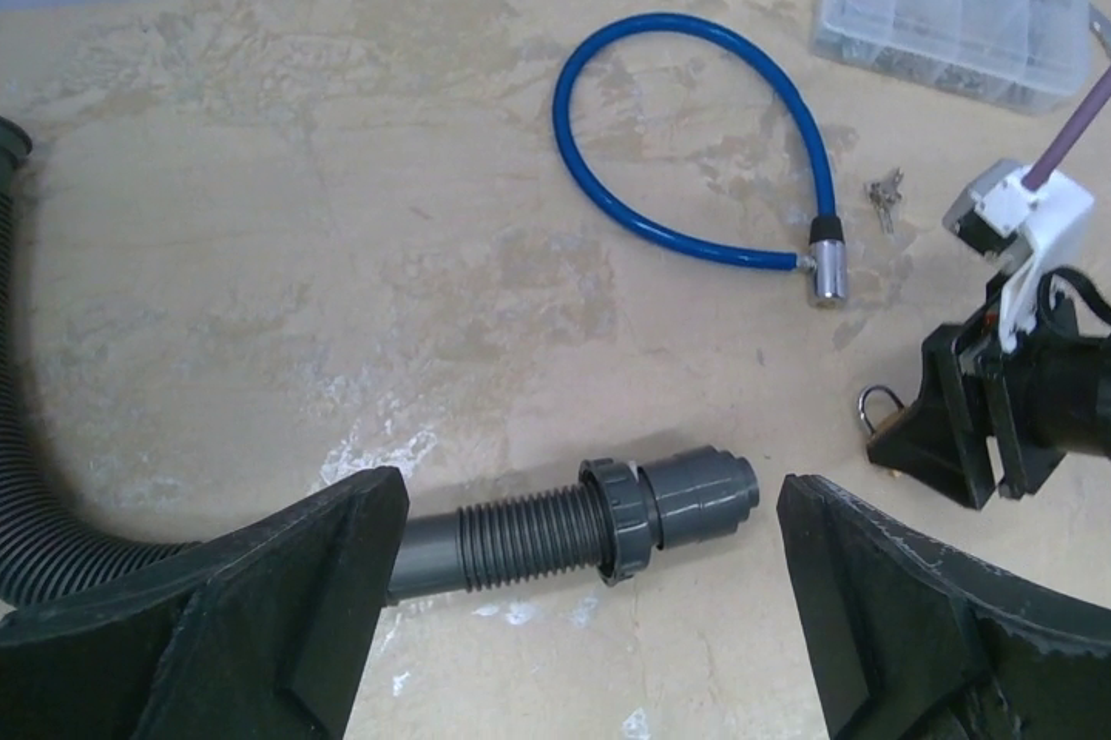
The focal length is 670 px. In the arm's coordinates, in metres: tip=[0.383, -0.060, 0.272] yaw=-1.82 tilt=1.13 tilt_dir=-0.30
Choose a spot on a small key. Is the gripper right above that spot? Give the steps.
Small key: at (881, 188)
Going straight down, the gripper lands at: (559, 533)
Error right in the picture ≈ 0.222 m
Error up in the picture ≈ 0.246 m
Picture right, in the arm's axes = (cos(yaw), sin(yaw)) = (cos(-1.82), sin(-1.82)) = (-0.247, -0.969)
Picture up, in the arm's axes = (-sin(yaw), cos(yaw)) = (0.969, -0.247)
Move = error right × picture right + error up × picture up = 0.222 × (-0.247, -0.969) + 0.246 × (0.969, -0.247) = (0.184, -0.276) m
New position = tip + move = (0.383, -0.060) + (0.184, -0.276) = (0.567, -0.336) m
Length of the move = √(0.184² + (-0.276)²) = 0.332 m
Lined up (within 0.02 m)? 0.332 ≥ 0.02, so no
